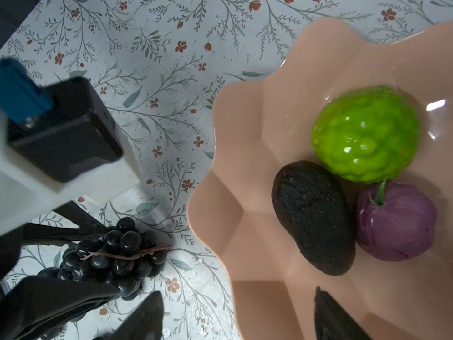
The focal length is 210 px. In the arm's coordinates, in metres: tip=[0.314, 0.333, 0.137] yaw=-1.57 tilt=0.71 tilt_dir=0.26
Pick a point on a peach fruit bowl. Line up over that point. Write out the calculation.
Peach fruit bowl: pixel (443, 306)
Going straight down, the gripper lands at: (259, 269)
Offset right in the image ≈ 0.130 m
Offset up in the image ≈ -0.019 m
Image right, in the arm's axes = (cos(yaw), sin(yaw)) = (cos(-1.57), sin(-1.57)) = (0.001, -1.000)
Image up, in the arm's axes = (-sin(yaw), cos(yaw)) = (1.000, 0.001)
Move = offset right × image right + offset up × image up = 0.130 × (0.001, -1.000) + (-0.019) × (1.000, 0.001) = (-0.019, -0.130) m
Target = tip + move = (0.314, 0.333) + (-0.019, -0.130) = (0.295, 0.203) m
Length of the move = √((-0.019)² + (-0.130)²) = 0.131 m
Lined up before the move (within 0.02 m)? 0.131 ≥ 0.02, so no
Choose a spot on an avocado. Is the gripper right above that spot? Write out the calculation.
Avocado: pixel (314, 213)
Going straight down, the gripper lands at: (259, 269)
Offset right in the image ≈ 0.045 m
Offset up in the image ≈ 0.041 m
Image right, in the arm's axes = (cos(yaw), sin(yaw)) = (cos(-1.57), sin(-1.57)) = (0.001, -1.000)
Image up, in the arm's axes = (-sin(yaw), cos(yaw)) = (1.000, 0.001)
Move = offset right × image right + offset up × image up = 0.045 × (0.001, -1.000) + 0.041 × (1.000, 0.001) = (0.041, -0.045) m
Target = tip + move = (0.314, 0.333) + (0.041, -0.045) = (0.355, 0.288) m
Length of the move = √(0.041² + (-0.045)²) = 0.061 m
Lined up (within 0.02 m)? 0.061 ≥ 0.02, so no
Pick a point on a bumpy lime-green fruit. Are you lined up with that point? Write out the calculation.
Bumpy lime-green fruit: pixel (366, 127)
Going straight down, the gripper lands at: (259, 269)
Offset right in the image ≈ 0.078 m
Offset up in the image ≈ 0.092 m
Image right, in the arm's axes = (cos(yaw), sin(yaw)) = (cos(-1.57), sin(-1.57)) = (0.001, -1.000)
Image up, in the arm's axes = (-sin(yaw), cos(yaw)) = (1.000, 0.001)
Move = offset right × image right + offset up × image up = 0.078 × (0.001, -1.000) + 0.092 × (1.000, 0.001) = (0.092, -0.078) m
Target = tip + move = (0.314, 0.333) + (0.092, -0.078) = (0.406, 0.255) m
Length of the move = √(0.092² + (-0.078)²) = 0.121 m
Lined up (within 0.02 m)? 0.121 ≥ 0.02, so no
